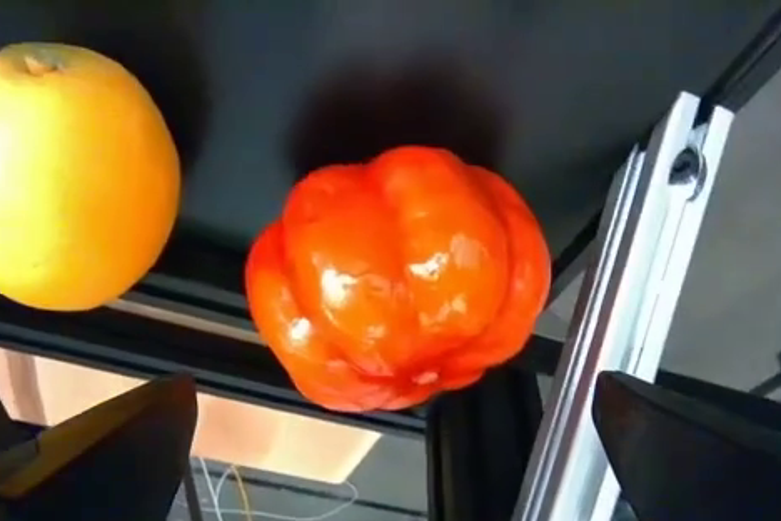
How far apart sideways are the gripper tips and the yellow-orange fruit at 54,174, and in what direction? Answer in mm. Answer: 78 millimetres left, roughly.
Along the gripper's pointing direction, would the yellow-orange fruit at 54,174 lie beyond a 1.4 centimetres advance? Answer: Yes.
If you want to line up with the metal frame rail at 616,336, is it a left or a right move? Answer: For the metal frame rail at 616,336, it's right.
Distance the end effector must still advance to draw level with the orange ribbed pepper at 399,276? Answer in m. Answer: About 0.025 metres along the axis.
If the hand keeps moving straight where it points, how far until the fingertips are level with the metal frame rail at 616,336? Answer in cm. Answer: Something like 3.6 centimetres.
